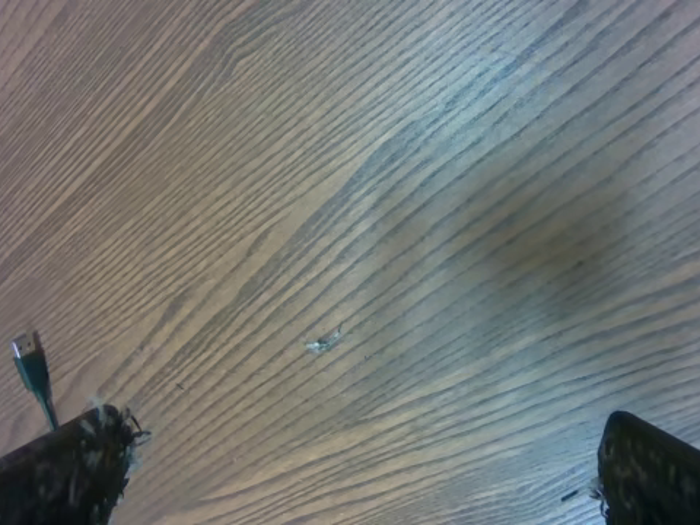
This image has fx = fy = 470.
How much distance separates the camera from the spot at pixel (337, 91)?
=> Relative to the camera, the spot at pixel (337, 91) sits at a depth of 9.6 inches.
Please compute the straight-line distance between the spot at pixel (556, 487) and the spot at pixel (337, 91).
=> The spot at pixel (556, 487) and the spot at pixel (337, 91) sit about 9.3 inches from each other.
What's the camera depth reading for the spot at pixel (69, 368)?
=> The estimated depth of the spot at pixel (69, 368) from the camera is 13.4 inches.
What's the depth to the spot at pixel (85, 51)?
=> The range from the camera to the spot at pixel (85, 51) is 11.3 inches.
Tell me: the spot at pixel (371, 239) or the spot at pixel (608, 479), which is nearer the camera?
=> Measured from the camera, the closer of the spot at pixel (371, 239) and the spot at pixel (608, 479) is the spot at pixel (608, 479).
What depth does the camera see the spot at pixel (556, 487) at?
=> By my estimate, the spot at pixel (556, 487) is 9.6 inches from the camera.
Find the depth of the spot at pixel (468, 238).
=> The spot at pixel (468, 238) lies at roughly 9.3 inches from the camera.
